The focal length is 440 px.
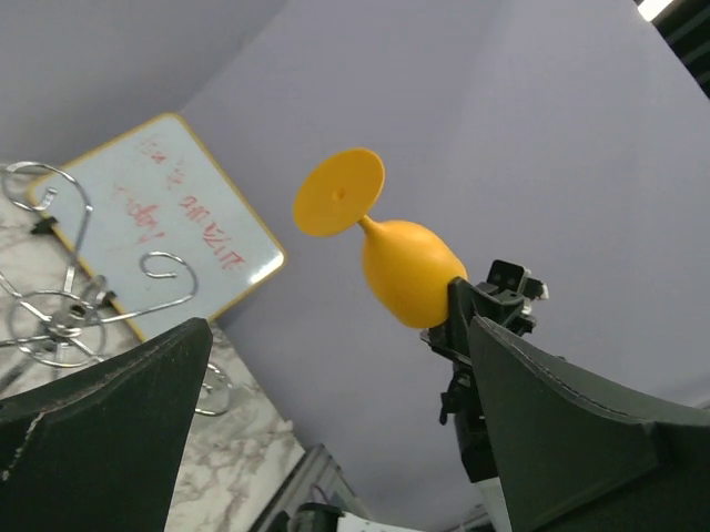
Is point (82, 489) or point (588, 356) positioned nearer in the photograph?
point (82, 489)

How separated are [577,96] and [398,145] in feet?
1.002

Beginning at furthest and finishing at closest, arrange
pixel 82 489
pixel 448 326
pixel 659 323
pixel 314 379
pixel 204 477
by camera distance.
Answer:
1. pixel 314 379
2. pixel 659 323
3. pixel 204 477
4. pixel 448 326
5. pixel 82 489

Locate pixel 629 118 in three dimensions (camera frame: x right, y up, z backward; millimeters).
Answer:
(435, 247, -690)

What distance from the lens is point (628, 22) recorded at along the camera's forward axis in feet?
2.200

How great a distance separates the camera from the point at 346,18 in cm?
78.8

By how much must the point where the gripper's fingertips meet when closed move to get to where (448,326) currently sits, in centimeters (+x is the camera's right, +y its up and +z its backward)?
(9.1, -3.2, -25.6)

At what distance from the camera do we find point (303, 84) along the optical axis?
0.835 meters

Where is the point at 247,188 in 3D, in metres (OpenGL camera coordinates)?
(-0.232, 0.173, -0.910)

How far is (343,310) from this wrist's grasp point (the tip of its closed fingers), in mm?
753

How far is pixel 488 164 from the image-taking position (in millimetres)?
765

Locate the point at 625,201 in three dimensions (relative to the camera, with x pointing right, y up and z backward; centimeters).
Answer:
(44.2, 11.7, -71.4)

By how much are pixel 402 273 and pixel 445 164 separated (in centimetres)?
47.9

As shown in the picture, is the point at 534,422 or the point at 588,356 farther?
the point at 588,356

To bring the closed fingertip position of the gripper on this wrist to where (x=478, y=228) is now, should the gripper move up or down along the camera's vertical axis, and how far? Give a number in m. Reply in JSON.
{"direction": "up", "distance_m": 0.096}

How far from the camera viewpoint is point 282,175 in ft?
2.898

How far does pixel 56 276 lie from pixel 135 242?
0.126 meters

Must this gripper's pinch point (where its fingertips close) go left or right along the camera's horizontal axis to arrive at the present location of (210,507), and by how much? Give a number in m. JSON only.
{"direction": "left", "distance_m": 0.218}

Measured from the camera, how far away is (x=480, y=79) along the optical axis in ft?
2.435

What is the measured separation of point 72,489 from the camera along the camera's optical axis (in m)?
0.078

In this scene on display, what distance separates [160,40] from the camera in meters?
0.708

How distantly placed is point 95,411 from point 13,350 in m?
0.620

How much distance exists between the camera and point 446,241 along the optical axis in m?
0.811

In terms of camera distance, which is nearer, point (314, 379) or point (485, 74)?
point (485, 74)

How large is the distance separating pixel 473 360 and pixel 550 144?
69.4 cm

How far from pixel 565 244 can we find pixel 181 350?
0.754 meters

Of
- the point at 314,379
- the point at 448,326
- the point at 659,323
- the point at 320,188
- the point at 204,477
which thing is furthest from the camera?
the point at 314,379
